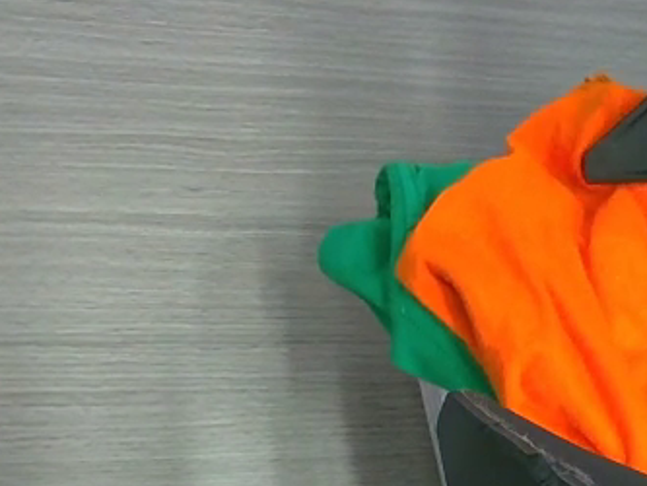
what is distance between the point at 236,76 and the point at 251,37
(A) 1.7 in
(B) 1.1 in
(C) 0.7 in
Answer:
(B)
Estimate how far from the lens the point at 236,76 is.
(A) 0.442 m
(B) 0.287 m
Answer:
(A)
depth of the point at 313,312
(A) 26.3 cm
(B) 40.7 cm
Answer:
(B)
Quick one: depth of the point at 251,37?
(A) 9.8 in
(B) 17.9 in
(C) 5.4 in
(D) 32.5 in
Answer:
(B)
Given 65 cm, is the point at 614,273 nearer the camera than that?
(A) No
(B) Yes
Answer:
(B)
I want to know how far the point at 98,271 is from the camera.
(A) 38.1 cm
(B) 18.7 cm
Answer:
(A)
